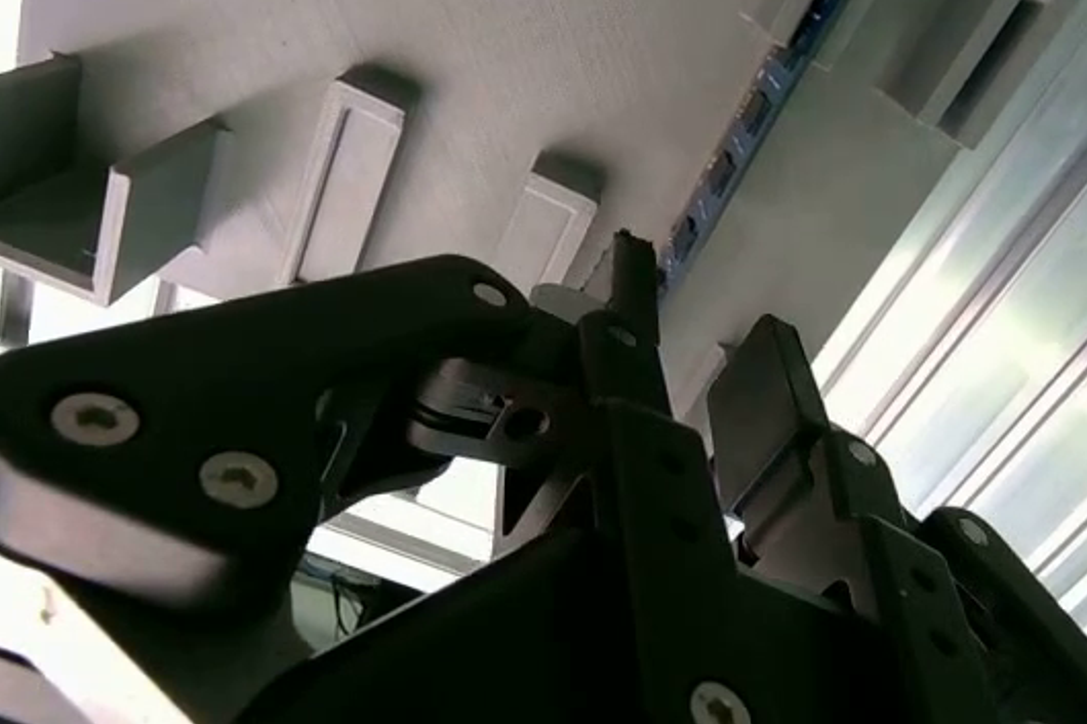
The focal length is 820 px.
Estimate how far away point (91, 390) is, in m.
0.071
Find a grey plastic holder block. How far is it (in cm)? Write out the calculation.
Location: (364, 111)
Endpoints: (305, 169), (381, 194)
Span in the image = √((381 - 305)² + (194 - 169)²) = 80 px
Actual span ≈ 1.7 cm
Distance from the camera = focal length · actual span / span in the image = 820 · 1.7 / 80 = 17.4 cm
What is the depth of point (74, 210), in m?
0.188
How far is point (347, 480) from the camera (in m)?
0.102
